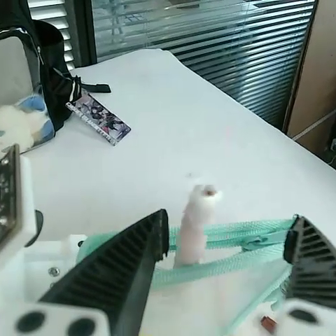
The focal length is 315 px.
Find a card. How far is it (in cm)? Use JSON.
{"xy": [98, 119], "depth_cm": 52.0}
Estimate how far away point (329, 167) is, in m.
0.53
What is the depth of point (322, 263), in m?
0.10
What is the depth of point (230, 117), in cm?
59.8
